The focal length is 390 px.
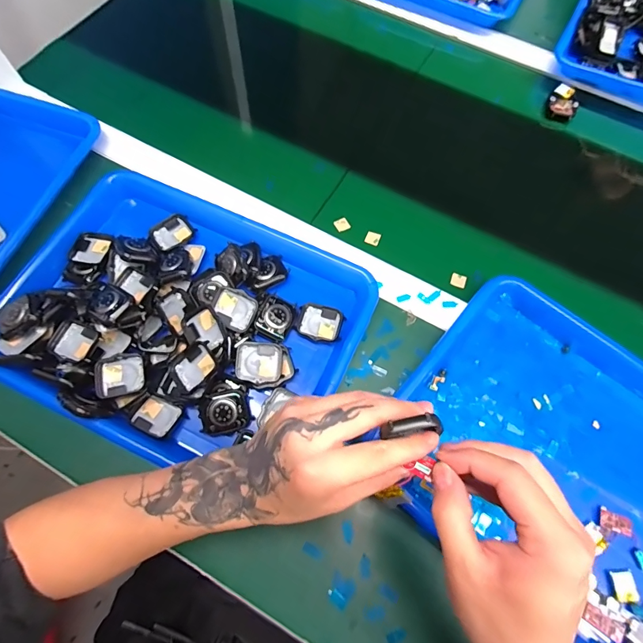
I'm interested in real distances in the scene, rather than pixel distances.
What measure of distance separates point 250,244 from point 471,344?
253mm

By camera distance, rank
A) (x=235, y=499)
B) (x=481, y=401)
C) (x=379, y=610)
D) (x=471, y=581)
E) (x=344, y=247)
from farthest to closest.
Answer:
(x=344, y=247) > (x=481, y=401) > (x=379, y=610) > (x=235, y=499) > (x=471, y=581)

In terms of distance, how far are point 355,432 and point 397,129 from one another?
525 millimetres

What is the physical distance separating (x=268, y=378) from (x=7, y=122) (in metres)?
0.515

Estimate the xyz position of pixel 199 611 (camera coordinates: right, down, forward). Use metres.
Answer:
(-0.123, 0.292, 0.394)

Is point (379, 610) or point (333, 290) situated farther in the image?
point (333, 290)

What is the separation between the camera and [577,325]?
0.390 metres

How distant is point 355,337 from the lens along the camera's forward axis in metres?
0.375

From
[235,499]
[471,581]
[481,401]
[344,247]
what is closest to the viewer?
[471,581]

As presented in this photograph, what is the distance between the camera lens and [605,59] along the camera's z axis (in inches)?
20.77

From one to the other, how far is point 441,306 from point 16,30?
1222 millimetres

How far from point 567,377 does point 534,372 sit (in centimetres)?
3.3

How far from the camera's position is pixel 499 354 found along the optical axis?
0.394m

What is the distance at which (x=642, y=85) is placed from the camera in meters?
0.519

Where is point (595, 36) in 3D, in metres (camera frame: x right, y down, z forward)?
(0.371, -0.386, 0.529)

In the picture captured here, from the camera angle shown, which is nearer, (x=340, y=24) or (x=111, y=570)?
(x=111, y=570)

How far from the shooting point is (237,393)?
1.177 ft

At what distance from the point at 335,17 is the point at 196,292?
0.509m

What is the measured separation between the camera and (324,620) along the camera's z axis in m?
0.318

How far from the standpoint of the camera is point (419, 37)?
578 mm

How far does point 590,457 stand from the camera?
1.188ft

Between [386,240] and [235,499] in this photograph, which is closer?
[235,499]

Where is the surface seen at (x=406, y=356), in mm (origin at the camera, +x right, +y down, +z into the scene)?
(86, 35, 398)
